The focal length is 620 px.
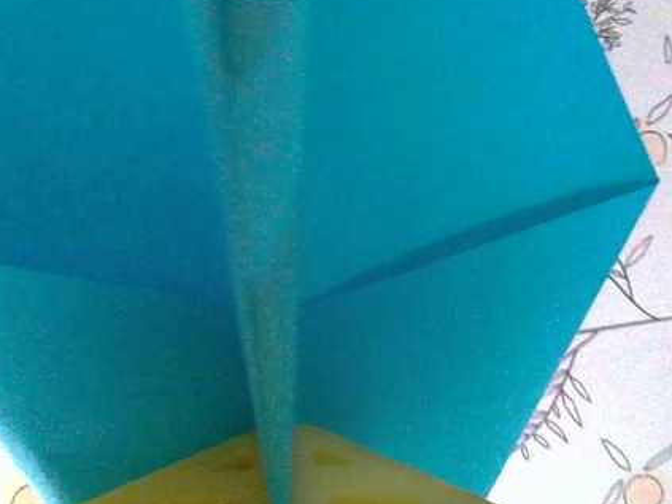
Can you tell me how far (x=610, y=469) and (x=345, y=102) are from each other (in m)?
0.11

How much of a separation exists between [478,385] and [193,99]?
0.05m

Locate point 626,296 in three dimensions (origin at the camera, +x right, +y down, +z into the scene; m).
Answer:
(0.063, 0.010, 0.142)

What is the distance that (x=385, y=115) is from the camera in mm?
78

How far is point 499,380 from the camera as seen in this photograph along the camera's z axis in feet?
0.29

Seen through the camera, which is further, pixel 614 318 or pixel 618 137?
pixel 614 318

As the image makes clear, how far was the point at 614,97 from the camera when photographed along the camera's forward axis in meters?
0.08

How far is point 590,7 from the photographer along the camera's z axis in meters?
0.14

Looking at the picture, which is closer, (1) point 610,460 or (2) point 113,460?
(2) point 113,460

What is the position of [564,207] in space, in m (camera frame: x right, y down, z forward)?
(0.028, -0.006, 0.079)

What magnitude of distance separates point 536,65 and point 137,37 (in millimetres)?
52

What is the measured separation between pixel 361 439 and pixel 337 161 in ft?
0.13

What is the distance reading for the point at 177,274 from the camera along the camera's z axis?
0.07 m

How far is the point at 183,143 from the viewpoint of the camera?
7.2cm

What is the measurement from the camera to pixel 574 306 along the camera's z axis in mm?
85

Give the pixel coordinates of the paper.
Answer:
[77,167]

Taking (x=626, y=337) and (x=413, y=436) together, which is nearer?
(x=413, y=436)

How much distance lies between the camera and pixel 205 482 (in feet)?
0.24
